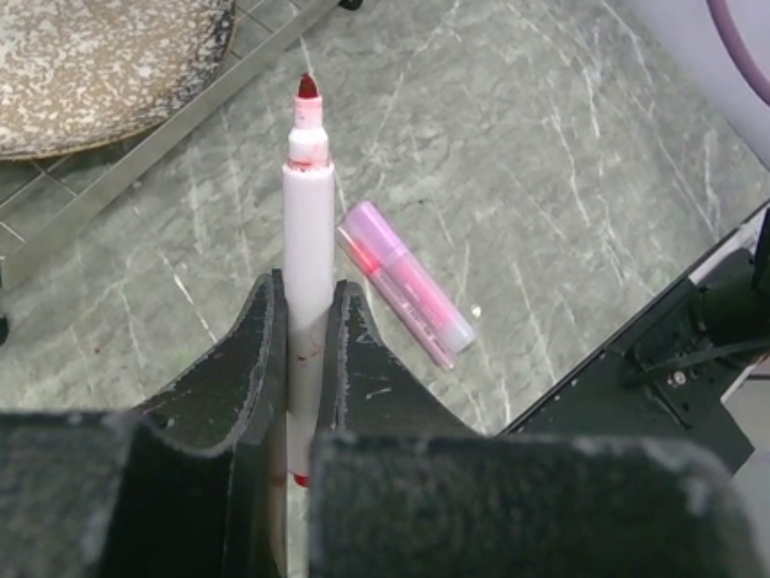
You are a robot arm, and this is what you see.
Would the pink pen at <368, 239> need a longer hook than the white pen at <308, 171> to pull it in to the camera?
a: no b: yes
-> b
If you ran a tape measure from the lens to each object, which of the white pen at <308, 171> or the pink pen at <368, 239> would give the smaller reading?
a: the white pen b: the pink pen
-> a
